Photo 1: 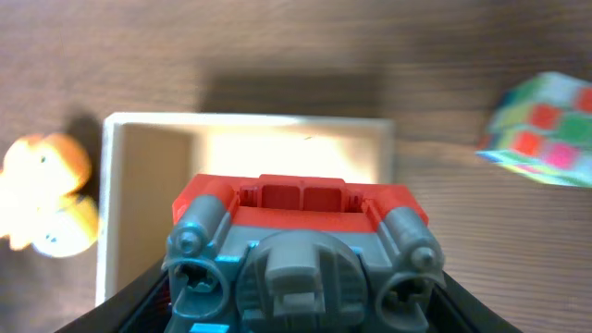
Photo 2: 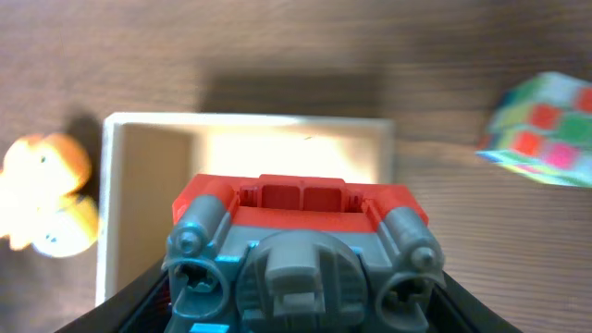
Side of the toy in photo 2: left.
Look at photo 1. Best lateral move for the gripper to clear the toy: right.
